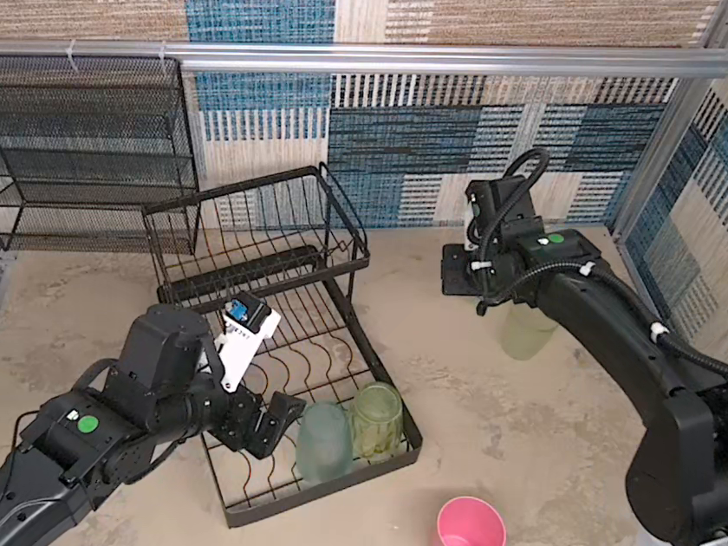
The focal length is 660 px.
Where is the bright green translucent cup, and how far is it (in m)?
(377, 406), 0.891 m
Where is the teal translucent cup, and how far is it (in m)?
(325, 439), 0.832 m
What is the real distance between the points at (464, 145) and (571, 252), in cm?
54.3
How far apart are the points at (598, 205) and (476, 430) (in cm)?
55.2
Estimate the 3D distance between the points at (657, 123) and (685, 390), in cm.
76.2
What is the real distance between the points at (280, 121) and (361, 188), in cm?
20.8
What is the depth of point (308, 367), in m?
1.023
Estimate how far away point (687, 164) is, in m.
1.074
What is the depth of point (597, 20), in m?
0.964
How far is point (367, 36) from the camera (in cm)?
97.8
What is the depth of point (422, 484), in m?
0.920
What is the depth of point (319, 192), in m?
0.968
